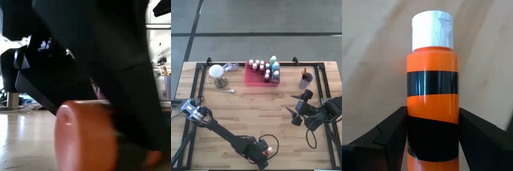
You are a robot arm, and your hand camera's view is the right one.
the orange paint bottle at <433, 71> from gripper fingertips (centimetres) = 3.7
